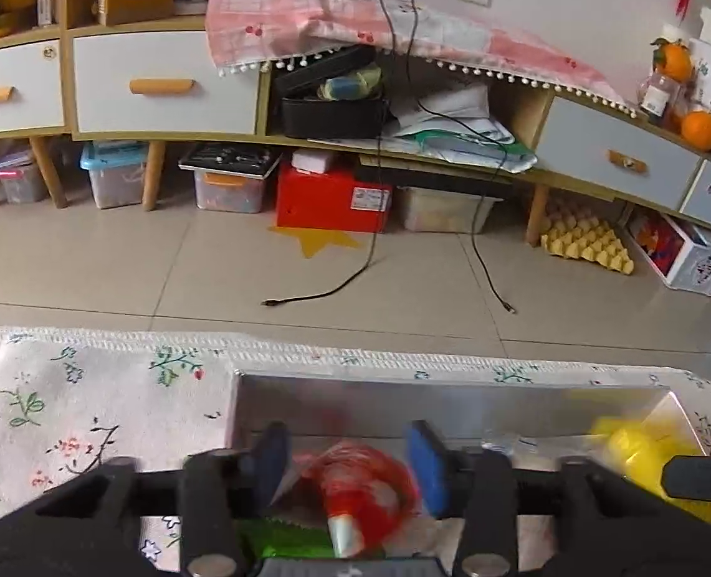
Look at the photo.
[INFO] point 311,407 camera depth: 19.5 centimeters
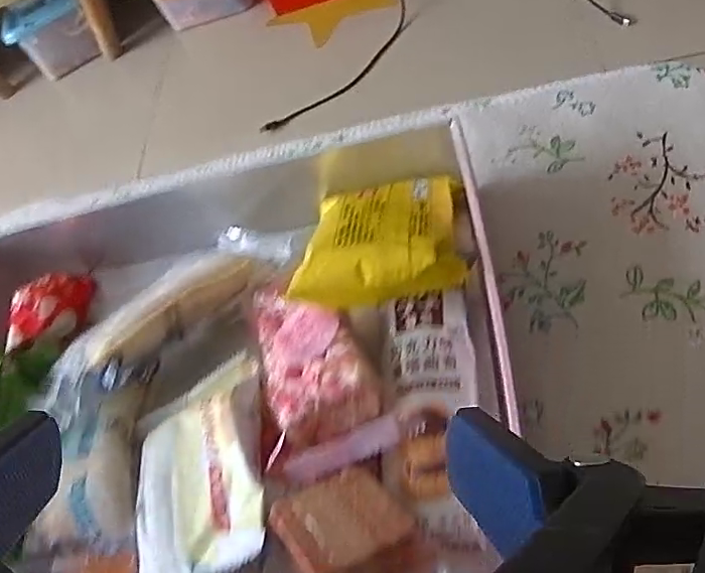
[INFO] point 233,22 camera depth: 106.4 centimeters
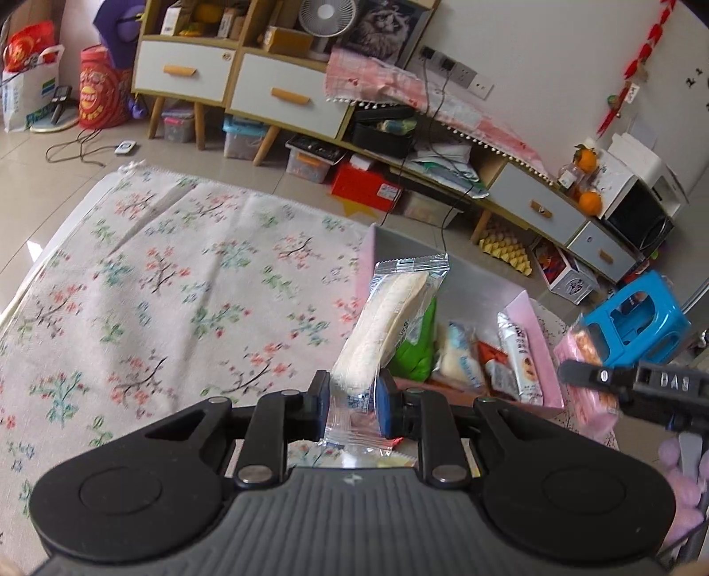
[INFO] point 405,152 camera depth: 97.4 centimeters
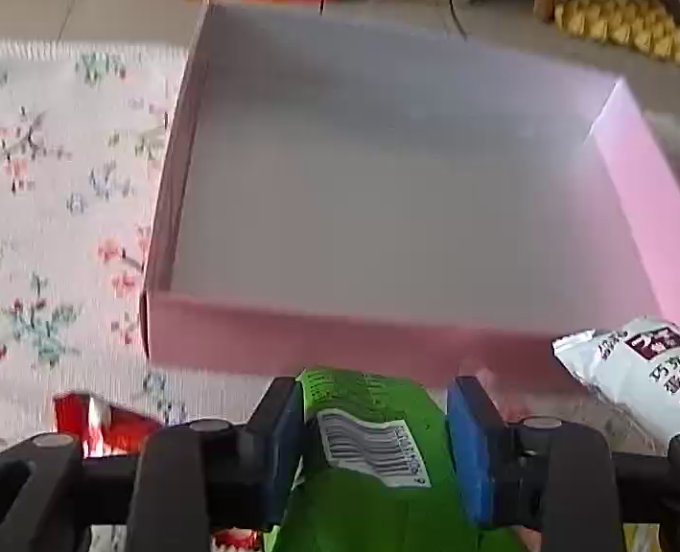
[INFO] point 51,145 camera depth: 32.4 centimeters
